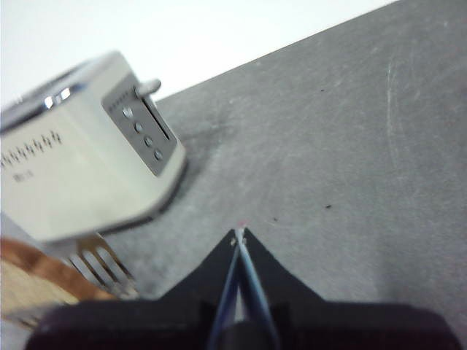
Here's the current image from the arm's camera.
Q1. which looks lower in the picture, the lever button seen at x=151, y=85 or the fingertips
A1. the fingertips

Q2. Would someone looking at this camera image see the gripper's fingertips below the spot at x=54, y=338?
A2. no

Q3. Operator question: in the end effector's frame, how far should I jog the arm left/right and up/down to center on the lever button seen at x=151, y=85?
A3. left: 4.1 inches, up: 1.1 inches

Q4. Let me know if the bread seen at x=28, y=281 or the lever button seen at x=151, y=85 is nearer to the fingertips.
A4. the bread

